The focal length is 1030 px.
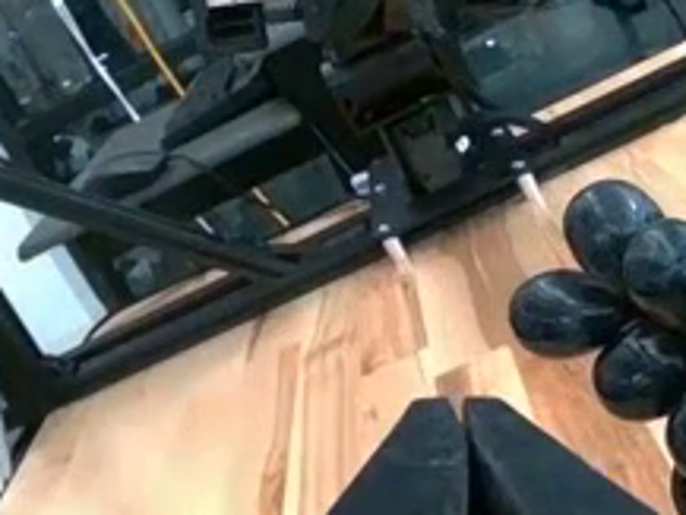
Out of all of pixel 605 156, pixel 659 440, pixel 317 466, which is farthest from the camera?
pixel 605 156

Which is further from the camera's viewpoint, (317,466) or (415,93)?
(415,93)

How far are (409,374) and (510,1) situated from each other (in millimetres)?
230

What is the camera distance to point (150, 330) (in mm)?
840

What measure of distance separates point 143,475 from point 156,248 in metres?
0.213

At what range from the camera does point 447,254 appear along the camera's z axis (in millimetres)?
716

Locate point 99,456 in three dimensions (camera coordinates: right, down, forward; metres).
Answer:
(-0.161, 0.133, 0.685)

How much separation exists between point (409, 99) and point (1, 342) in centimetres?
36.8

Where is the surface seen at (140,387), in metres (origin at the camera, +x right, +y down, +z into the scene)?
(-0.152, 0.098, 0.778)

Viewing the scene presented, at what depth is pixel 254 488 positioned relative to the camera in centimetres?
54.3

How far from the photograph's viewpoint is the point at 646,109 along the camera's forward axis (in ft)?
2.494

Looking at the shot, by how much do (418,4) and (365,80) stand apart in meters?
0.161

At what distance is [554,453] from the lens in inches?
3.48

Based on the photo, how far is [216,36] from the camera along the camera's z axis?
57.7 centimetres

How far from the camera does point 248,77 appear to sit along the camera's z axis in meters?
1.271

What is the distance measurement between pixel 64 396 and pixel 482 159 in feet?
1.247

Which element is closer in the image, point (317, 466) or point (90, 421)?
point (317, 466)

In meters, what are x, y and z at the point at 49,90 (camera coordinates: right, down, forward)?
(-1.105, -0.633, 3.893)

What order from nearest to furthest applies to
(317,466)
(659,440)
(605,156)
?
(659,440)
(317,466)
(605,156)

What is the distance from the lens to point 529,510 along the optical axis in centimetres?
7.7

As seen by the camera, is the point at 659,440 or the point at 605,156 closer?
the point at 659,440

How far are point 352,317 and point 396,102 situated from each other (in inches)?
6.52

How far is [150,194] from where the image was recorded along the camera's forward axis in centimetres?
114.9
